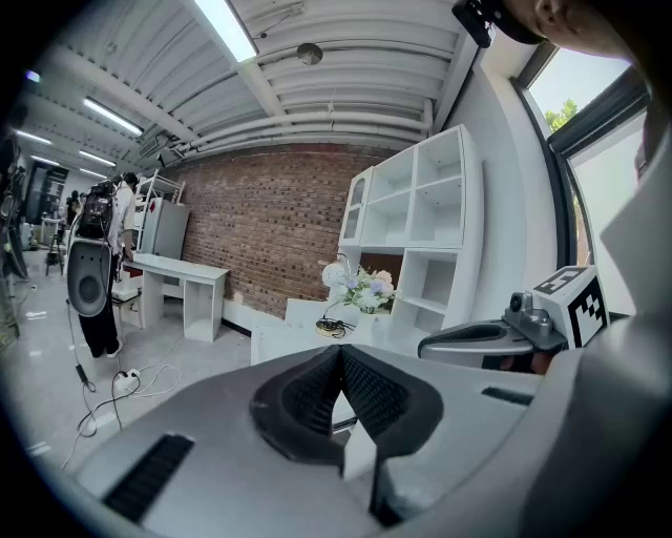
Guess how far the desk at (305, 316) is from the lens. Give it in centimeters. 93.2
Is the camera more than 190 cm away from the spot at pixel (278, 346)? No
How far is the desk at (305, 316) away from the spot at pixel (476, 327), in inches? 35.3
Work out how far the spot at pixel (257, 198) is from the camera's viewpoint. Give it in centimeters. 183.0
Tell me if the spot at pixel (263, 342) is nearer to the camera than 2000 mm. Yes
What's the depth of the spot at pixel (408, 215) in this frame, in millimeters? 792
